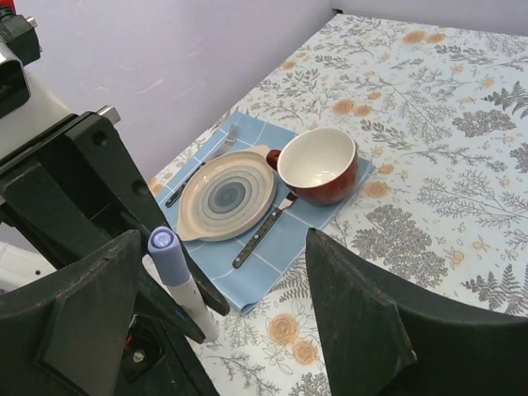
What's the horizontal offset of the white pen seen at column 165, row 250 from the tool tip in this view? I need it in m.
left 0.023 m

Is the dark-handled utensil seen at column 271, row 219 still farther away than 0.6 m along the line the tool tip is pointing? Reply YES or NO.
NO

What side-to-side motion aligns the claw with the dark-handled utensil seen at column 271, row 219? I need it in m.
right 0.070 m

